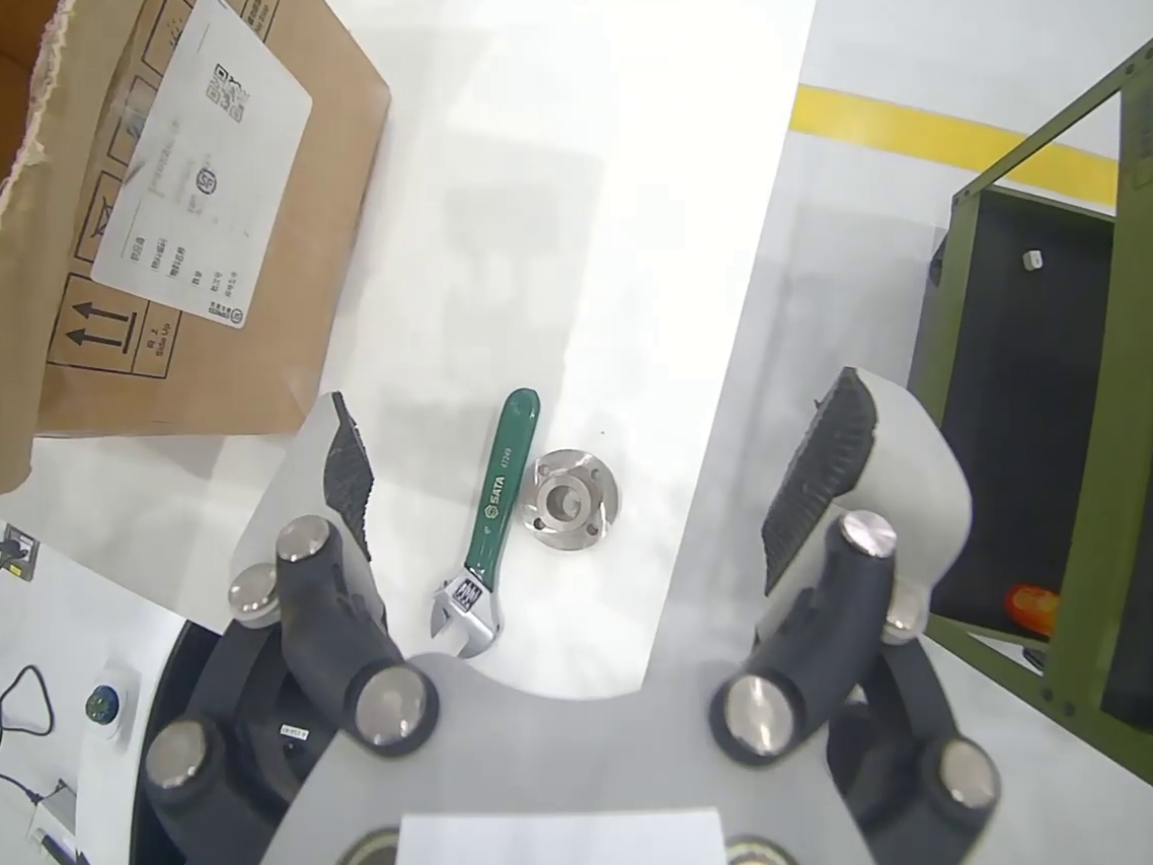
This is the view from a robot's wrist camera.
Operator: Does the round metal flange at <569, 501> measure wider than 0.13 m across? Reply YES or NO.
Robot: NO
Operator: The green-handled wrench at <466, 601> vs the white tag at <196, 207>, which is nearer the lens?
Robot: the white tag
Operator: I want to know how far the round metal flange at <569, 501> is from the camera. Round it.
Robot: 0.26 m
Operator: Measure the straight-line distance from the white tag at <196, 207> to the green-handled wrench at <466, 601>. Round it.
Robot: 0.24 m
